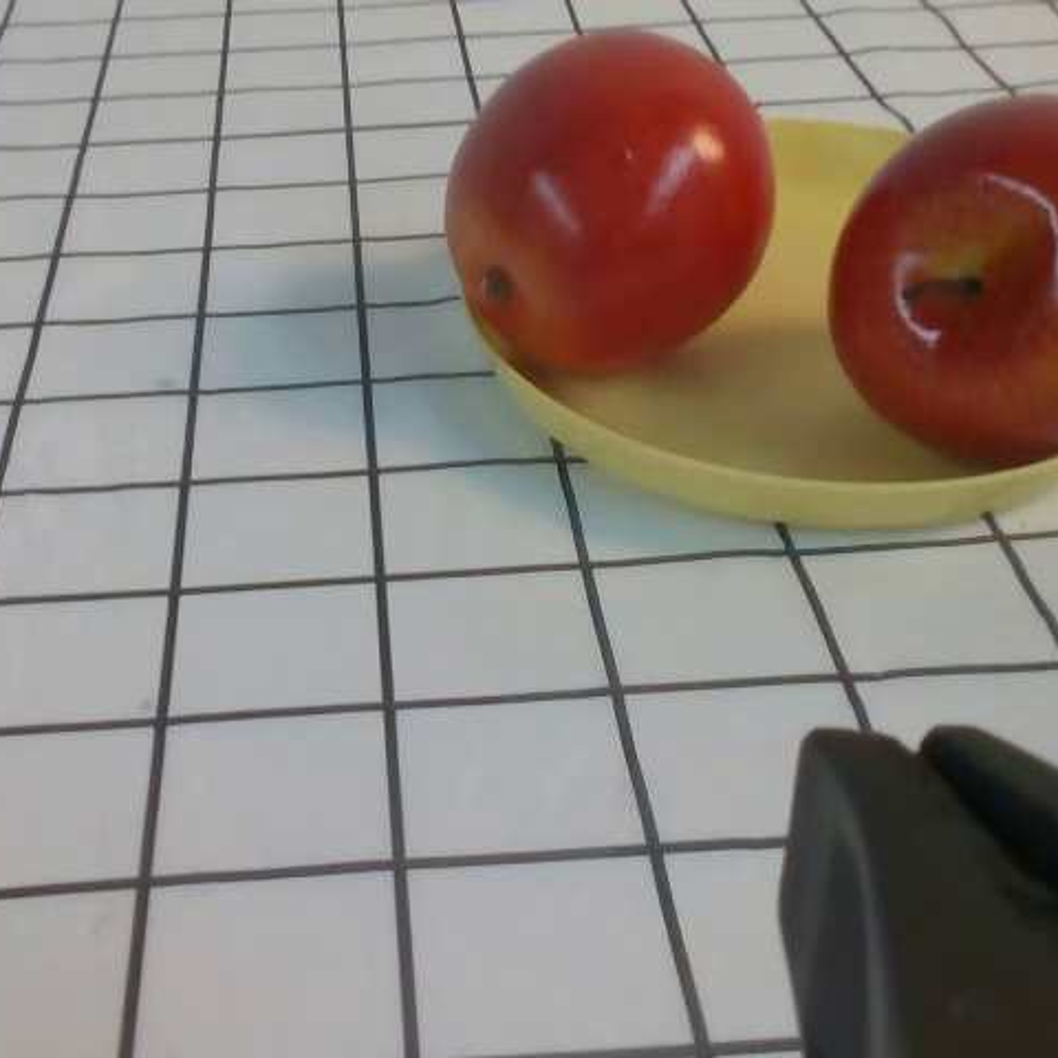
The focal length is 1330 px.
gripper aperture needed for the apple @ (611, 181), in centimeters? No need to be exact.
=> 8 centimeters
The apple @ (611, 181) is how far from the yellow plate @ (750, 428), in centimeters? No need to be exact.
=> 7 centimeters
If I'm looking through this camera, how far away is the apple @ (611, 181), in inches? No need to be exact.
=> 12 inches
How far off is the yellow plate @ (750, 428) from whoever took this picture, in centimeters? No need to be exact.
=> 34 centimeters
